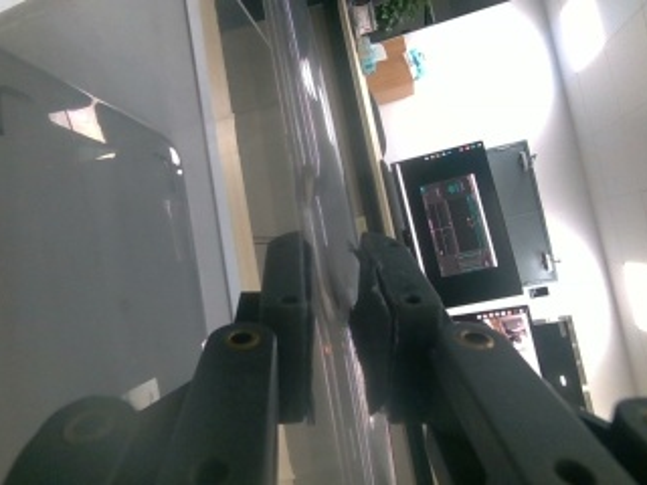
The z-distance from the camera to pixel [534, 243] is 3.860 m.
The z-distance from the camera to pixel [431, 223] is 1.725 m.
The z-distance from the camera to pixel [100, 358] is 0.193 m.
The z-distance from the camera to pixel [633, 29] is 3.123 m.
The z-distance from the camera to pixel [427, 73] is 4.125 m.
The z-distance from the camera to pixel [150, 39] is 0.299 m.
